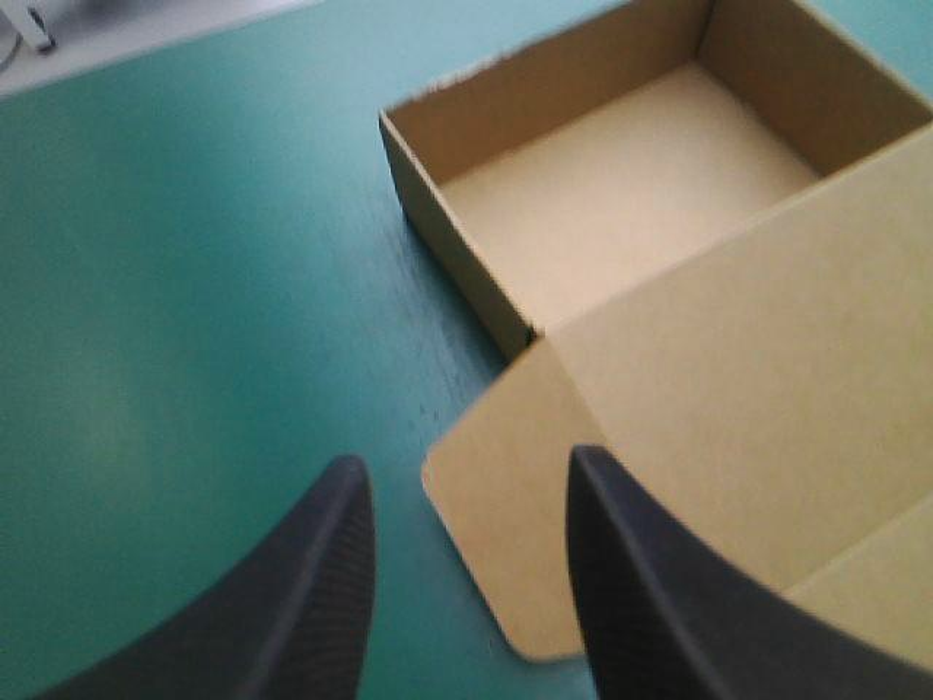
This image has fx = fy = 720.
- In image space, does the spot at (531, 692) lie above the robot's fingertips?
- No.
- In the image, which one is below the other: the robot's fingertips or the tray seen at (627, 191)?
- The robot's fingertips appear below the tray seen at (627, 191) in the image.
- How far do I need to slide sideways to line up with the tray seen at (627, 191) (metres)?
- Approximately 0.126 metres right.
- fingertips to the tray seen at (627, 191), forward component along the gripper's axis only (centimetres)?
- 43.0 centimetres along the approach axis.
